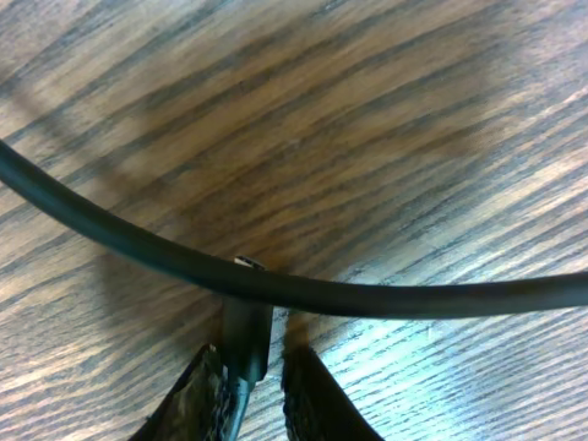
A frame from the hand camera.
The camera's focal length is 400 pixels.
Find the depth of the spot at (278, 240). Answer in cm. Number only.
8.6
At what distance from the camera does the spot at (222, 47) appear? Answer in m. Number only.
0.071
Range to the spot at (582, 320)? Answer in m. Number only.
0.096
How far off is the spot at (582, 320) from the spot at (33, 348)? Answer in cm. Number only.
13.2
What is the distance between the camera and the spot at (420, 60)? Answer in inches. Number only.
2.9
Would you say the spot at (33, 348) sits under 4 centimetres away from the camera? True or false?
false
